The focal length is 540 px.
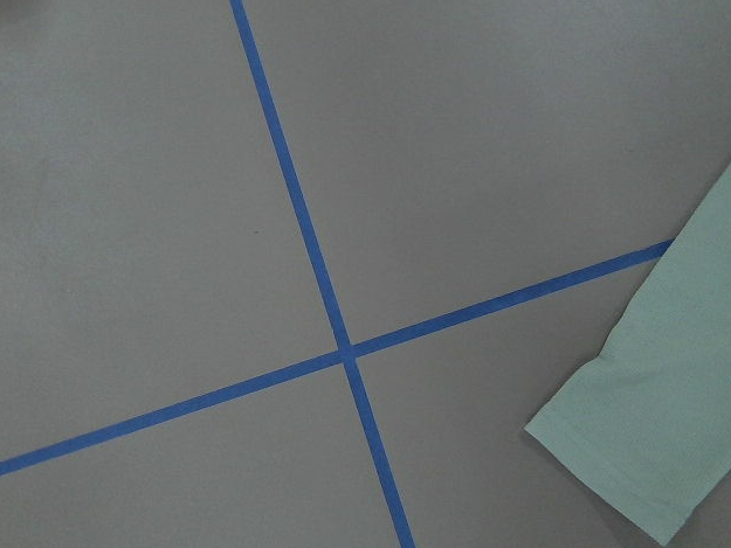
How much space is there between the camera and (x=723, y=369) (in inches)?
15.20

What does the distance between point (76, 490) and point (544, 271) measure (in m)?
0.388

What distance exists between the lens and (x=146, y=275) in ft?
1.408

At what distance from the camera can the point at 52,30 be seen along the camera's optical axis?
0.468 meters

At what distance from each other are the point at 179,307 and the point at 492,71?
310 mm

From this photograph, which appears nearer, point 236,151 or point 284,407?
point 284,407

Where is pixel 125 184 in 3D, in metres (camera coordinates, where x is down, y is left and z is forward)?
(-0.073, 0.194, 0.442)

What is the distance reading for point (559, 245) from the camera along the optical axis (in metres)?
0.410

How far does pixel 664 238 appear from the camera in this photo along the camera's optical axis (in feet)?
1.332

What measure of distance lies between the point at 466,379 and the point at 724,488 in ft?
0.635

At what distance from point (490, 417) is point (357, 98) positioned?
0.269 meters

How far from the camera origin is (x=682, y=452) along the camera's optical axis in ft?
1.244

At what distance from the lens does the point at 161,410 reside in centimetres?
41.2

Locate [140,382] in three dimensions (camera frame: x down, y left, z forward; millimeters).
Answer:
(83, 172, 417)

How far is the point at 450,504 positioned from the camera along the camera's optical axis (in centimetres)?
38.8

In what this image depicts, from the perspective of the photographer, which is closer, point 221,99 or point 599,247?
point 599,247

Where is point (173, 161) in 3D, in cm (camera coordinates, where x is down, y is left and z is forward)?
(-9.1, 15.5, 44.2)

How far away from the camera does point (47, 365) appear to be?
1.391 feet

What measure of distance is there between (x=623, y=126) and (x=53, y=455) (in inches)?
19.90

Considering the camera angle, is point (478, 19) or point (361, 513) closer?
point (361, 513)

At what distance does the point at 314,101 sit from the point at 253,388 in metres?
0.233
